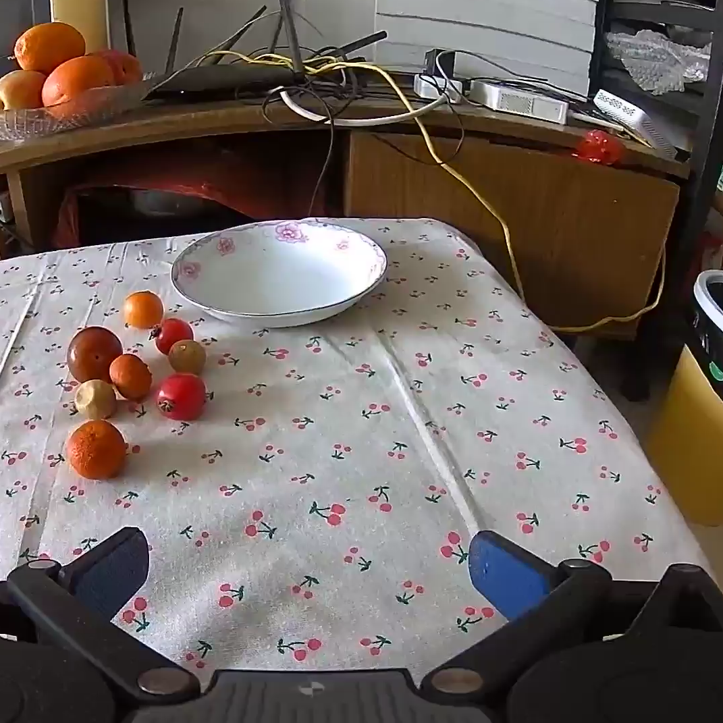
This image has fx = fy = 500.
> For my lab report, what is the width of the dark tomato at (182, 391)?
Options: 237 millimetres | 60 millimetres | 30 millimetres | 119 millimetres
30 millimetres
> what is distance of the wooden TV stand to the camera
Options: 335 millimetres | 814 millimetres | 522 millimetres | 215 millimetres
522 millimetres
